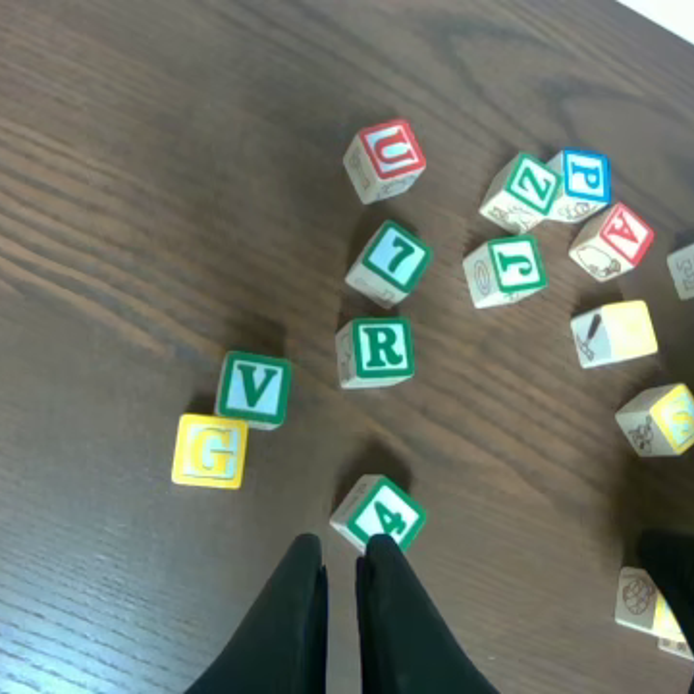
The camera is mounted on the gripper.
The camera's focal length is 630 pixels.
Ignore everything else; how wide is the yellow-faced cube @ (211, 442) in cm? 3.0 cm
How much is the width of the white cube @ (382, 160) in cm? 4.0 cm
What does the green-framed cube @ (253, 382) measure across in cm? 3.1 cm
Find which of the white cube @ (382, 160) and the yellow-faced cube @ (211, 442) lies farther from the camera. the white cube
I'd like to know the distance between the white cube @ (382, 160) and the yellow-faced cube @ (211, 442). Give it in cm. 16.8 cm
